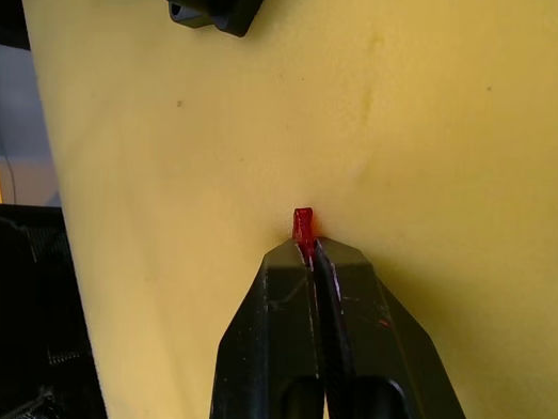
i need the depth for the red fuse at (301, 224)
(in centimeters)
10.1
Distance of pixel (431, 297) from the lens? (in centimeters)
8.2
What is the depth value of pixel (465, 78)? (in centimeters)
7.8
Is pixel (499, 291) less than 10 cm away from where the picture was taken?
Yes
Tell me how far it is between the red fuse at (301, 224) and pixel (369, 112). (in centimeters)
3.0
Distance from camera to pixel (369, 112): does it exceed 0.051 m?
Yes
